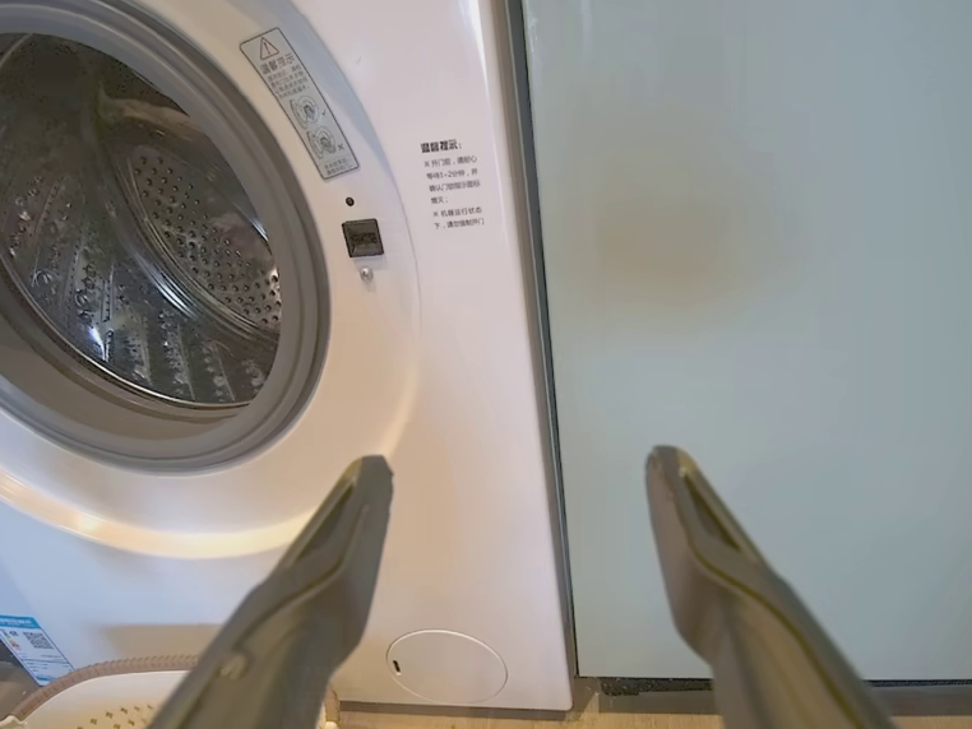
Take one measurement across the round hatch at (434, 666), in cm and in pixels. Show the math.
Real size ≈ 11.2 cm
Endpoints: (386, 663), (508, 672)
Size in pixels = √((508 - 386)² + (672 - 663)²) = 122 px
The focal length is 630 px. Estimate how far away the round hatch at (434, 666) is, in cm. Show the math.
Depth = focal length · real size / size in pixels = 630 · 11.2 / 122 = 57.8 cm
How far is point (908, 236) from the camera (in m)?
0.340
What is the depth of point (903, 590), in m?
0.467
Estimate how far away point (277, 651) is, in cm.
7.8
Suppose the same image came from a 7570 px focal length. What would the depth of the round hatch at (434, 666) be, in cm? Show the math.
Depth = focal length · real size / size in pixels = 7570 · 11.2 / 122 = 695.0 cm
